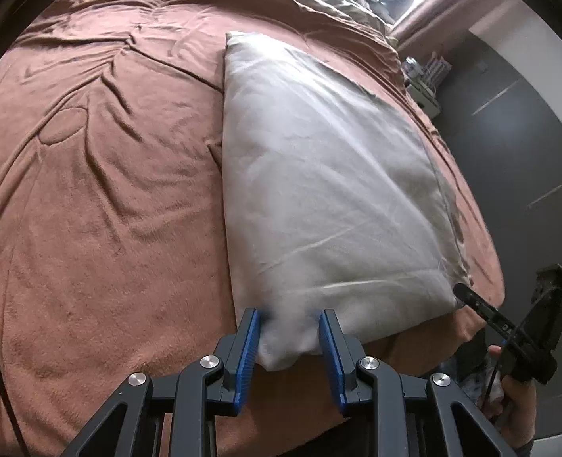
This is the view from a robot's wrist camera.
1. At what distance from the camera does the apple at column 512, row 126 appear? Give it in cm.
I can't find the apple in this picture.
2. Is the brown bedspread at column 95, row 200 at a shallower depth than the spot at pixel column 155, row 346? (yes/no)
No
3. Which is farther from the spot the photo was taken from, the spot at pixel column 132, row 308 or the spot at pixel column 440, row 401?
The spot at pixel column 132, row 308
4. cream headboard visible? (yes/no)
No
